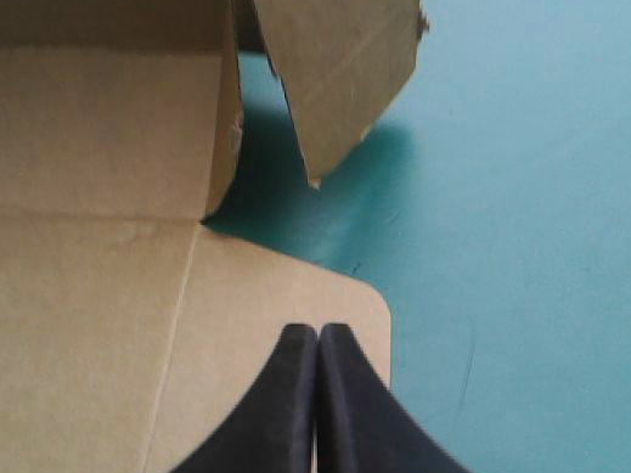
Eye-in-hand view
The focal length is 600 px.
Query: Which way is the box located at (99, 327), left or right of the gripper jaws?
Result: left
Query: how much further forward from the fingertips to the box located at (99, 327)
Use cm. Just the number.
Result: 12.7
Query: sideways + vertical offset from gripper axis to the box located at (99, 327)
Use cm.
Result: left by 9.5 and down by 7.0
